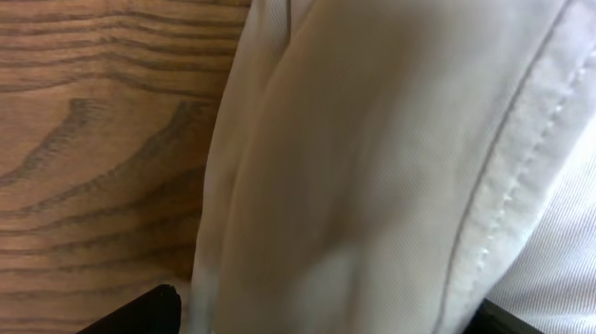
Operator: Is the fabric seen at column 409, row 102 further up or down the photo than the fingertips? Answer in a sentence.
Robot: The fabric seen at column 409, row 102 is further up in the photo.
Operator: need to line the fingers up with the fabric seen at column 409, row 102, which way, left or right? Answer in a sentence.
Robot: Relative to my fingers, the fabric seen at column 409, row 102 is on my right.
